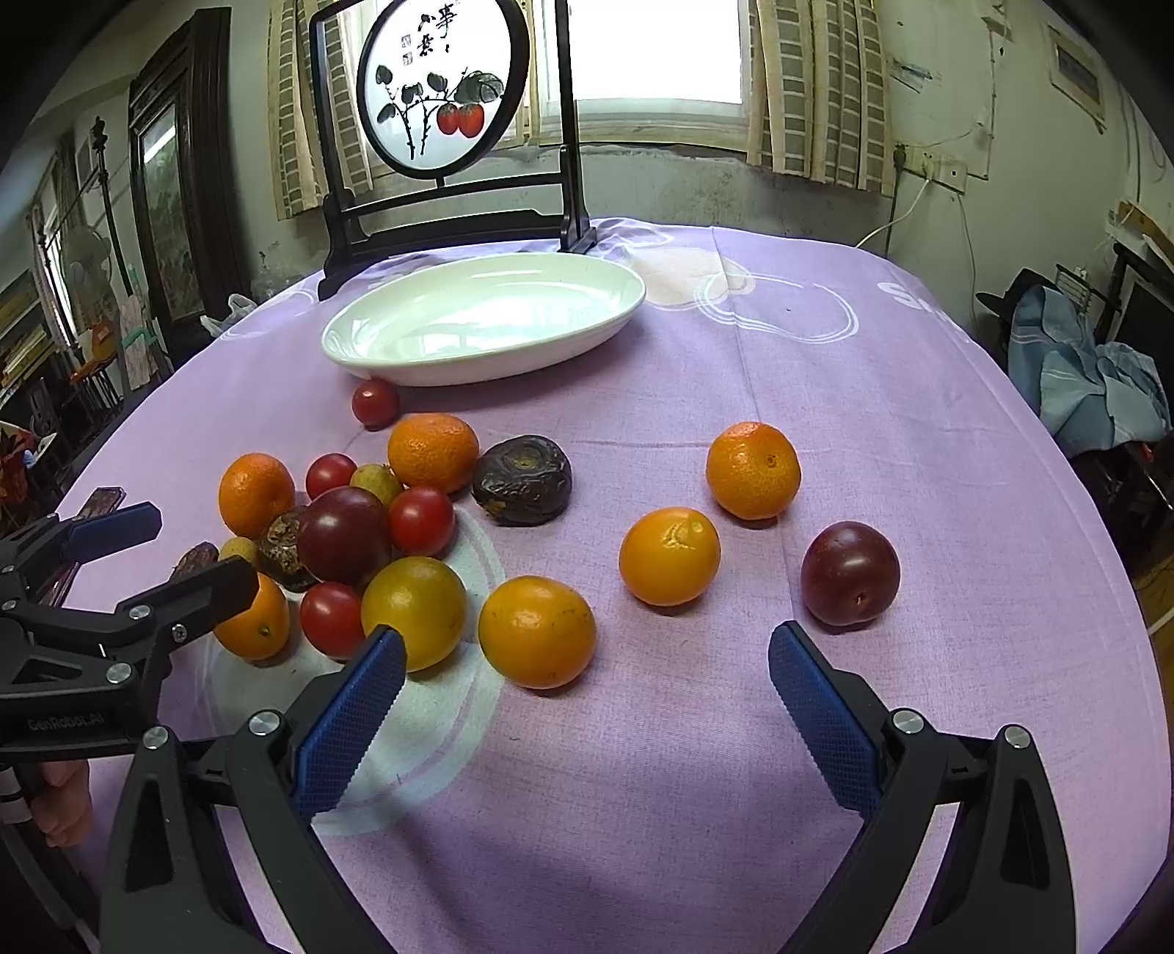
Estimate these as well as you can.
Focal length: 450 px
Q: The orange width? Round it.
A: 4 centimeters.
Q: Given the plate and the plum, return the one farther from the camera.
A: The plate.
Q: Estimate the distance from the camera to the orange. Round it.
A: 13 centimeters.
